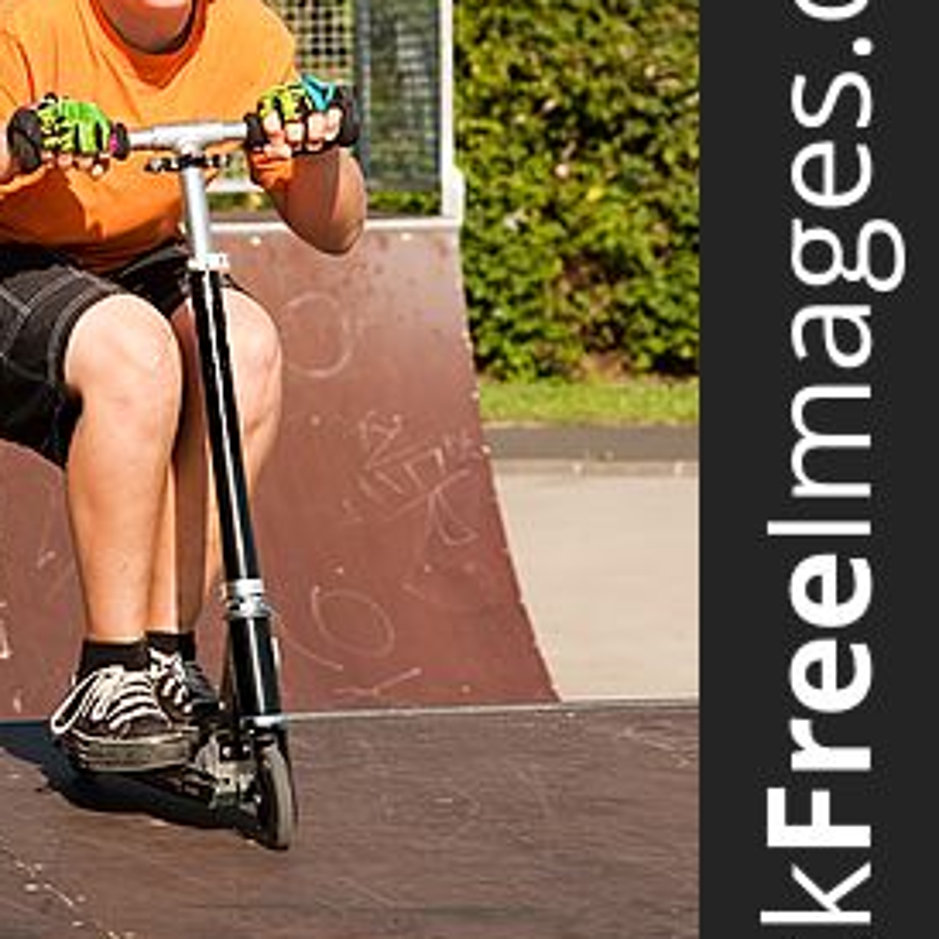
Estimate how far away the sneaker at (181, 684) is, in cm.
468.4
